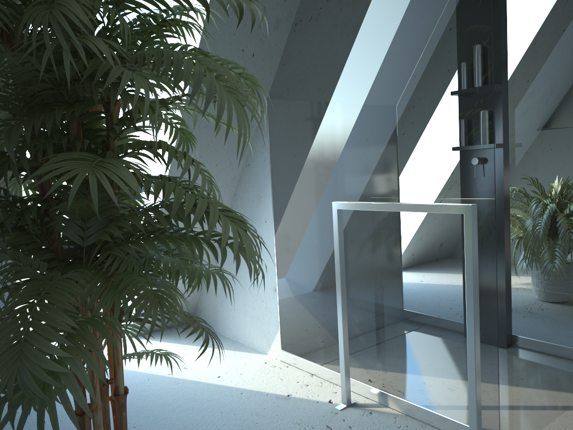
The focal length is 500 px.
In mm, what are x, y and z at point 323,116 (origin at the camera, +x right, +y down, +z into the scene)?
(162, -434, 2231)

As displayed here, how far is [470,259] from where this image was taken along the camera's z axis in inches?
62.1

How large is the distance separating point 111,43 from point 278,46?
5.36ft

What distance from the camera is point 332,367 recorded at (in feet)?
7.69

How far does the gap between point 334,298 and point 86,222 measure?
1406mm

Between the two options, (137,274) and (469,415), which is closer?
(137,274)

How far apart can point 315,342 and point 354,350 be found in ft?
0.87

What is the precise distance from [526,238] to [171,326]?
2.24m

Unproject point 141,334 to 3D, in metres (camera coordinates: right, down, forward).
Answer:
(-0.48, 0.40, 1.68)

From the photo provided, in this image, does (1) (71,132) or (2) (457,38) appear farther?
(2) (457,38)

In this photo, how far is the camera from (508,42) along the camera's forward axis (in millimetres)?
2563

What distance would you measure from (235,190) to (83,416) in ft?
5.83

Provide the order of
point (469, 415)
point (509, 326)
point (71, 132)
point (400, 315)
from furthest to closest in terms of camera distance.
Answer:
point (509, 326) → point (400, 315) → point (469, 415) → point (71, 132)

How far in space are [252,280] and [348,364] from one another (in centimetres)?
88

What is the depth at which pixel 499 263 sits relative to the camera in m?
2.65

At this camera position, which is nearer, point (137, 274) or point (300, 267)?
point (137, 274)

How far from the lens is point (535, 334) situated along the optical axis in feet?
8.52

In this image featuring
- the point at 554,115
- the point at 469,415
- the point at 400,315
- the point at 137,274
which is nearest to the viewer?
the point at 137,274

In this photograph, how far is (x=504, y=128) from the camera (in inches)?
101

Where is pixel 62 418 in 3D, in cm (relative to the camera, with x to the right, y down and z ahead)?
(-96, 87, 215)

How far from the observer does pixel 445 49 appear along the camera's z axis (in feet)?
5.64

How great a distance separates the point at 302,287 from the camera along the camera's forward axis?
97.0 inches

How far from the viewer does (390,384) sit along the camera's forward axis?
6.79 ft
